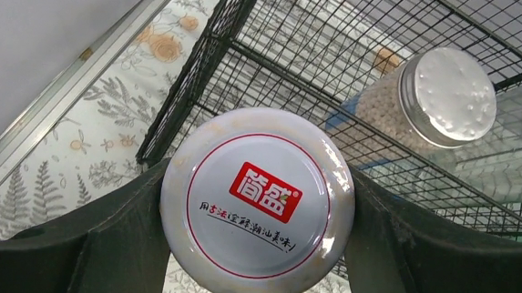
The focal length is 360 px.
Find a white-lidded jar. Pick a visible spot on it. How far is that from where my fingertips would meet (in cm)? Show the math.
Where the fingertips would meet: at (257, 168), depth: about 14.9 cm
White-lidded jar: at (259, 197), depth: about 10.9 cm
Ahead = object depth - fingertip depth = 10.9 - 14.9 = -4.0 cm
Right of the fingertips: about 0.1 cm
Down from the fingertips: about 0.4 cm
Distance = sqrt(ahead^2 + right^2 + down^2) = sqrt((-4.0)^2 + 0.1^2 + 0.4^2) = 4.0 cm
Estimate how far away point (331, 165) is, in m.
0.111
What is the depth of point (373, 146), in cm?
23.1
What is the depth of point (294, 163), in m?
0.110
